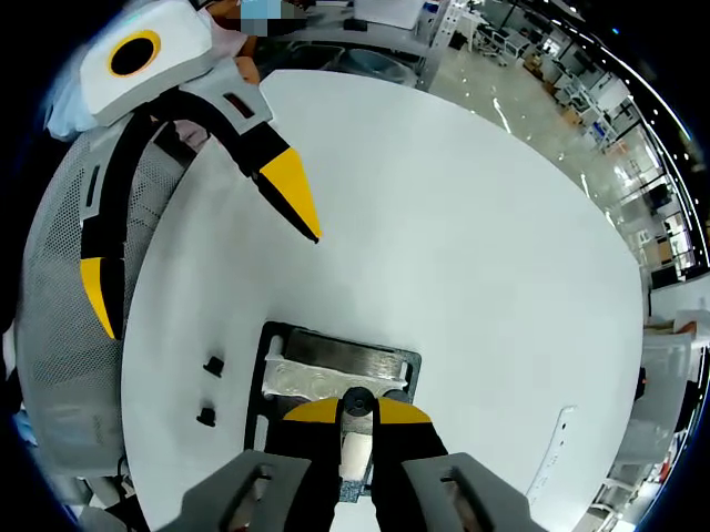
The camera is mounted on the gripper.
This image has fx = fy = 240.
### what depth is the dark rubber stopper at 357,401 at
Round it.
Depth: 5 in.

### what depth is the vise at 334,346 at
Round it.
Depth: 6 in.

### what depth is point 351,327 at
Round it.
Depth: 8 in.

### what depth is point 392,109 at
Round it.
Depth: 10 in.

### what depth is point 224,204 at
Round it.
Depth: 8 in.

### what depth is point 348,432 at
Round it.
Depth: 6 in.

